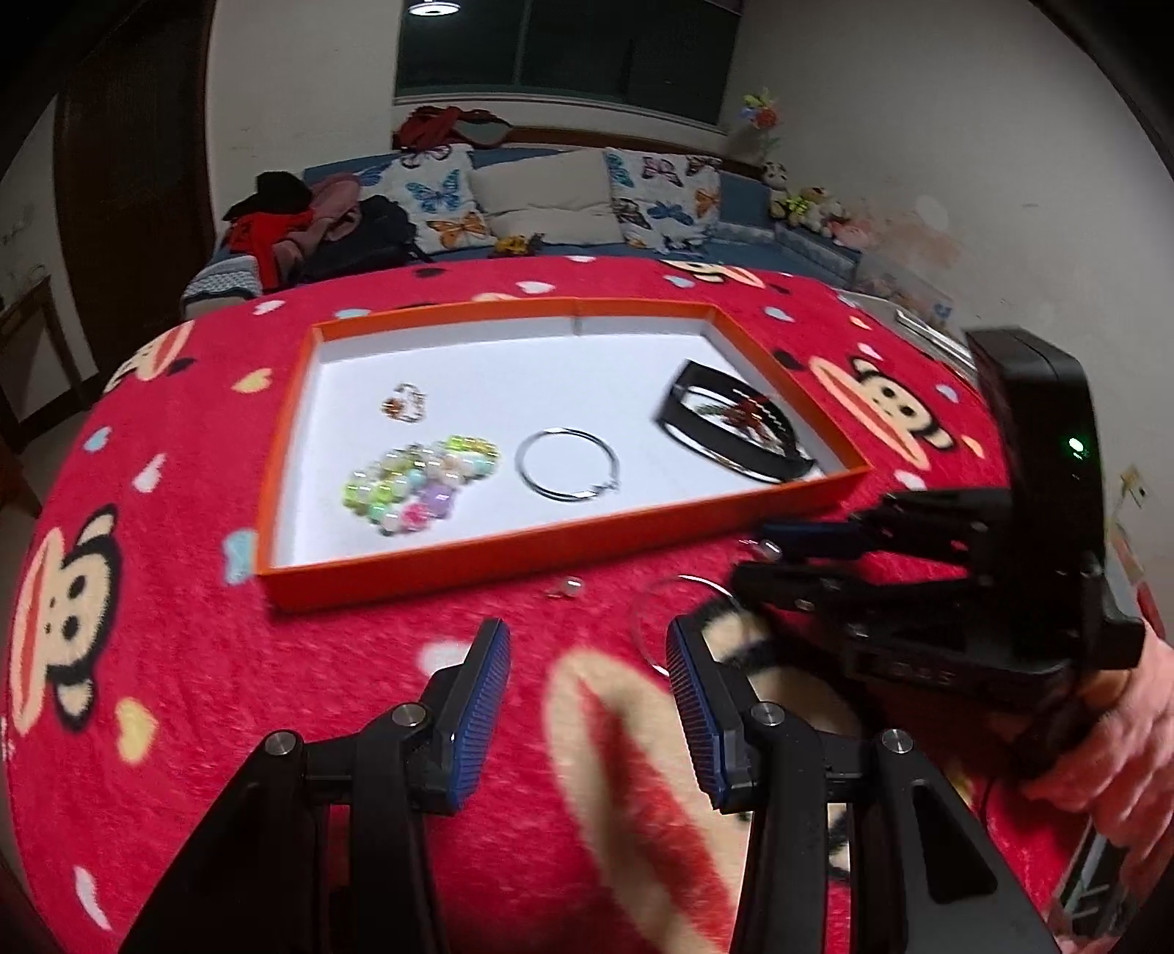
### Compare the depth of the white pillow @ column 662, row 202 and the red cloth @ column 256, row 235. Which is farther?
The white pillow

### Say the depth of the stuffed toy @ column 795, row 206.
178.0 cm

